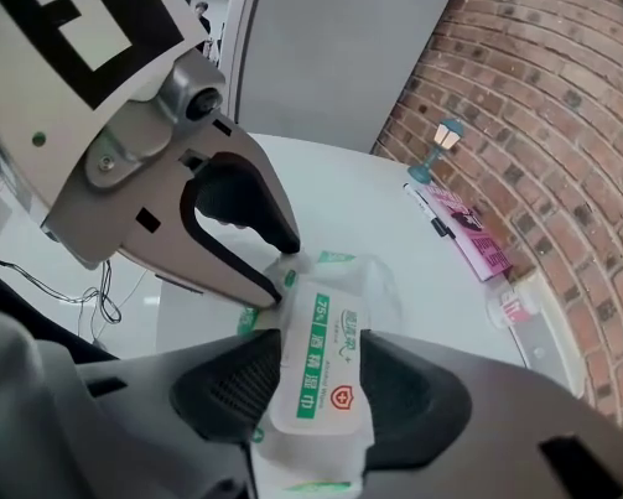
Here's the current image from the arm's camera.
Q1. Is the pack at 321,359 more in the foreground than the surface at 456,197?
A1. yes

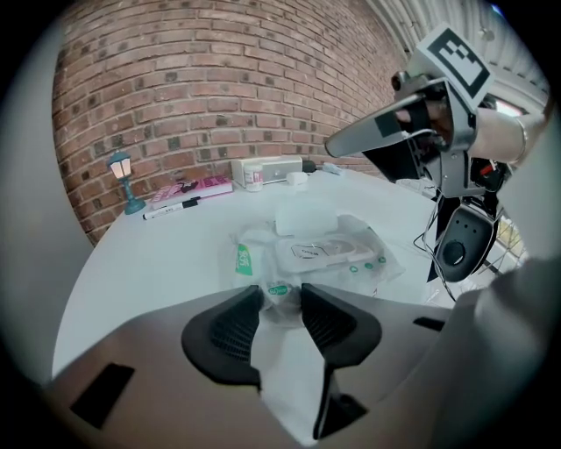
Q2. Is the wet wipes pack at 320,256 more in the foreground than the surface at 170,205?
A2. yes

